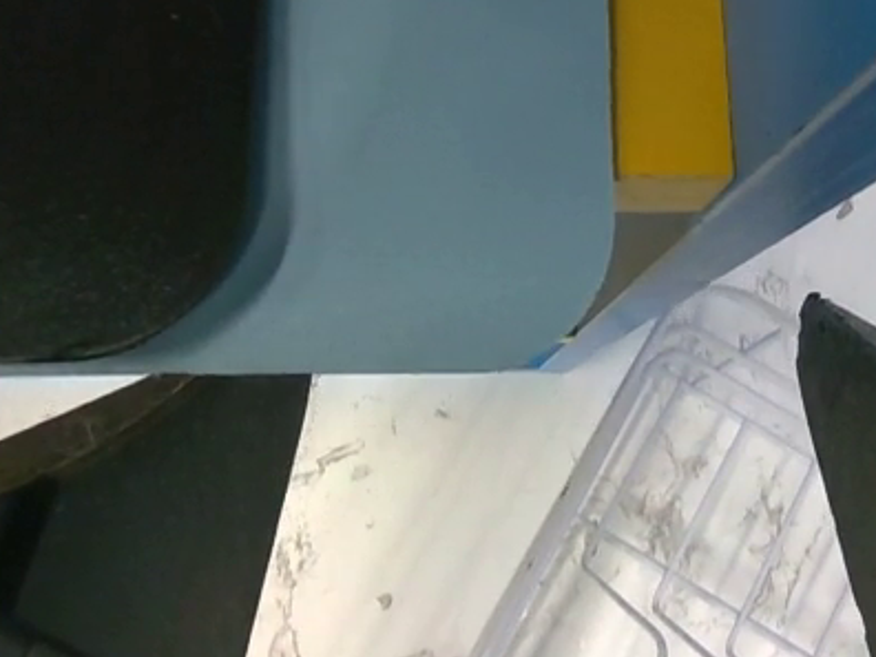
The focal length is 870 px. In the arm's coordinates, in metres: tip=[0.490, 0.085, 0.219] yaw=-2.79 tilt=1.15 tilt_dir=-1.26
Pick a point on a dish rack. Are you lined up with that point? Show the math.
Dish rack: at (680, 602)
Going straight down, the gripper lands at: (504, 409)
Gap right in the picture ≈ 0.069 m
Gap up in the picture ≈ -0.072 m
Picture right, in the arm's axes = (cos(yaw), sin(yaw)) = (cos(-2.79), sin(-2.79)) = (-0.939, -0.344)
Picture up, in the arm's axes = (-sin(yaw), cos(yaw)) = (0.344, -0.939)
Move = gap right × picture right + gap up × picture up = 0.069 × (-0.939, -0.344) + (-0.072) × (0.344, -0.939) = (-0.090, 0.044) m
New position = tip + move = (0.490, 0.085) + (-0.090, 0.044) = (0.400, 0.129) m
Length of the move = √((-0.090)² + 0.044²) = 0.100 m
Lined up (within 0.02 m)? 0.100 ≥ 0.02, so no
